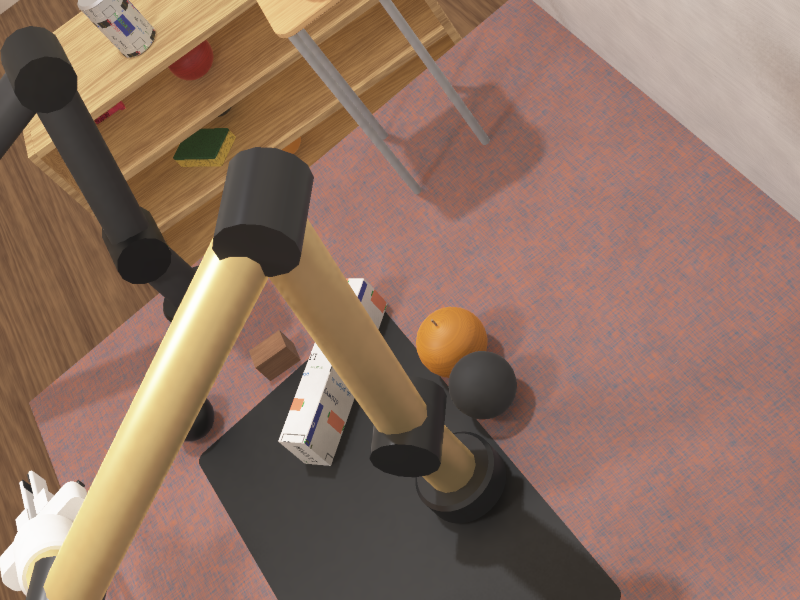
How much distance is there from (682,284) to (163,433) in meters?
0.549

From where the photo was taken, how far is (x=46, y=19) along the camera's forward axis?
383.2 cm

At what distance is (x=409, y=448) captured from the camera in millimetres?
1189

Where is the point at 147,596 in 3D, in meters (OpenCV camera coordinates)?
(-0.267, 0.314, 1.441)

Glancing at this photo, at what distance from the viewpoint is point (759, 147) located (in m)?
1.223

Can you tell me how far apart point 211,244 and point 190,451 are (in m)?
0.589

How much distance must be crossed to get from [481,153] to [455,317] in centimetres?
27.5

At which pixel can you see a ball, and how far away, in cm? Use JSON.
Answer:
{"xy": [482, 385], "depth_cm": 129.6}

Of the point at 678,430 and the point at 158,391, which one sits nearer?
the point at 158,391

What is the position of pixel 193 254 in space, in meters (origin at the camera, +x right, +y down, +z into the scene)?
(-0.379, -0.083, 2.498)

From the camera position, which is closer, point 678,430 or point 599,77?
point 678,430

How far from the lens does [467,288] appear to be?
145.4cm

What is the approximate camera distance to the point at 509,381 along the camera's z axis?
1.307 meters

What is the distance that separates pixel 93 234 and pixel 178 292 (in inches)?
65.15

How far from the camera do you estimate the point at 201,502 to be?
147.6 centimetres

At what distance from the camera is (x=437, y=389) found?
1227mm

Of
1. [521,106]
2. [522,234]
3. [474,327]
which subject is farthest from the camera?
[521,106]

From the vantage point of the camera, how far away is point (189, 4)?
2.205 metres
